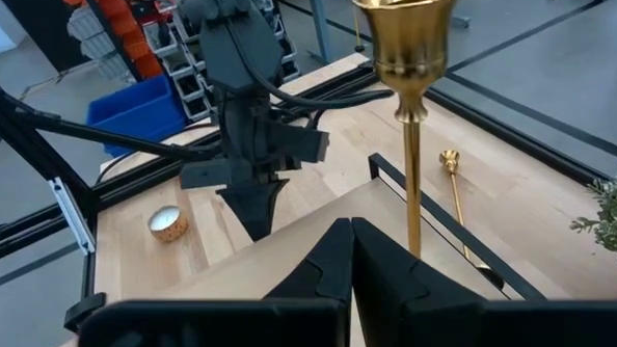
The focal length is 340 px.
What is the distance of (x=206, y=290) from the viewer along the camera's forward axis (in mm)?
321

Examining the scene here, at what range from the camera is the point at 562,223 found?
441 millimetres

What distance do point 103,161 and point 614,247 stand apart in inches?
109.10

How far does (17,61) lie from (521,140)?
6.034 metres

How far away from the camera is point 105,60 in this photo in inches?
93.26

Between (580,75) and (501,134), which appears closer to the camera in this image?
(501,134)

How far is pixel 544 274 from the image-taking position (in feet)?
1.309

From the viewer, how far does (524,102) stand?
1.961 m

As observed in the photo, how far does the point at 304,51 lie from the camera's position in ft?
10.179

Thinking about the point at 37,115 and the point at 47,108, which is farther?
the point at 47,108

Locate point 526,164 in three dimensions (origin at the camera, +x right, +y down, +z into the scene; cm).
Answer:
(35.0, -1.4, 52.9)

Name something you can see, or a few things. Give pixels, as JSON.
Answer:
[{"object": "standing candlestick", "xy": [408, 99]}]

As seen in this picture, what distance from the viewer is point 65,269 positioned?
1.787m

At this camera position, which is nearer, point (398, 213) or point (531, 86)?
point (398, 213)

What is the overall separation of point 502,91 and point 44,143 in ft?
7.539

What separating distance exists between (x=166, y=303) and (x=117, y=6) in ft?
8.871

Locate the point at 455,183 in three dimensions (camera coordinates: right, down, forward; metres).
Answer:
(0.237, 0.016, 0.535)

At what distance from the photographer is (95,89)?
346.6 cm
